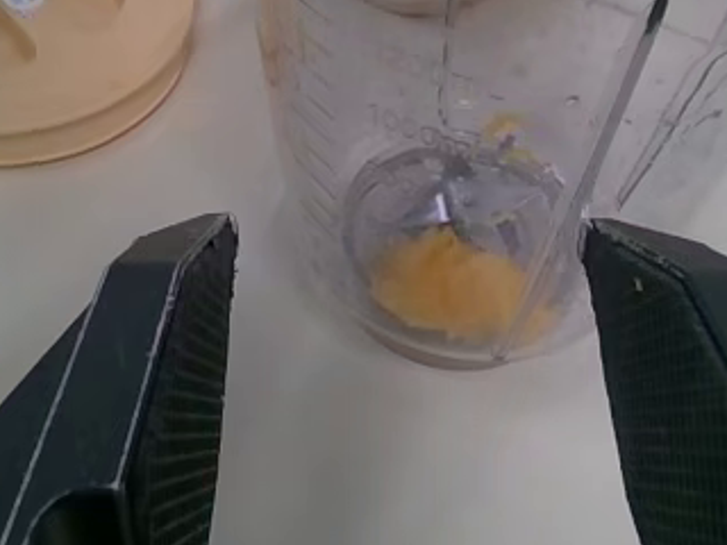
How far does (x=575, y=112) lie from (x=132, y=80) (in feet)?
0.637

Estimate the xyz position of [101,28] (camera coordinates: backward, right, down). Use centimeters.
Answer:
(-31.6, -9.7, -9.1)

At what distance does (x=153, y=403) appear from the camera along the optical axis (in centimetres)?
6.5

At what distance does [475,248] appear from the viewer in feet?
0.723

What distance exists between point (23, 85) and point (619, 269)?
0.850 ft

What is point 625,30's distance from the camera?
0.449ft

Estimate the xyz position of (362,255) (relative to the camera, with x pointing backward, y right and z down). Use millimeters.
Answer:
(-242, 0, -5)

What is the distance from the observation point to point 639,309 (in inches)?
3.36

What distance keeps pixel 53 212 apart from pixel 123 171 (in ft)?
0.088

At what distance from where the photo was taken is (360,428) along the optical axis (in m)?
0.244

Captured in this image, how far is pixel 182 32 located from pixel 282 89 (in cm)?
13.1

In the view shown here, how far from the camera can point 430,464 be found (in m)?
0.239

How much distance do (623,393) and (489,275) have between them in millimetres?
141

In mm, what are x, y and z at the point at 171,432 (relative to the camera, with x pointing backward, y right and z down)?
(-69, -15, 12)

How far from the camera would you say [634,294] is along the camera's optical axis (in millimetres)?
87

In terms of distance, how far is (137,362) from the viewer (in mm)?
67

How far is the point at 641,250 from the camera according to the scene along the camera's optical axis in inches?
3.47
